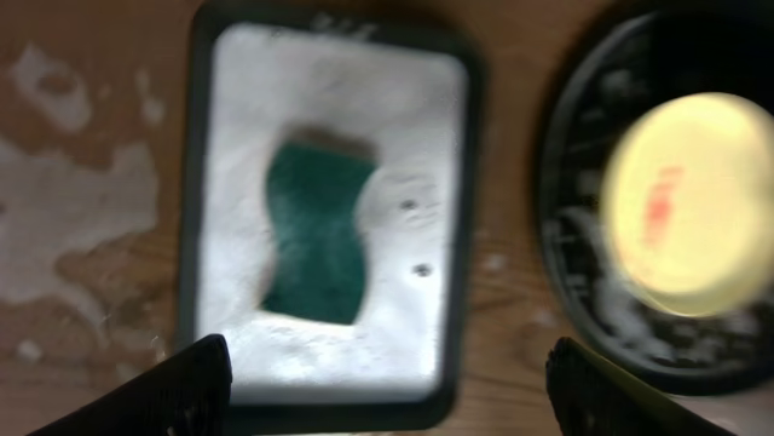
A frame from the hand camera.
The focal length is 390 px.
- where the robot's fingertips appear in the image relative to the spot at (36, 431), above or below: Above
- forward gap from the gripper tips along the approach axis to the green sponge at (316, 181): 17.2 cm
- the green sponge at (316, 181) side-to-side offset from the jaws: Left 4.8 cm
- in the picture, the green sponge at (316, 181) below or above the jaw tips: Above
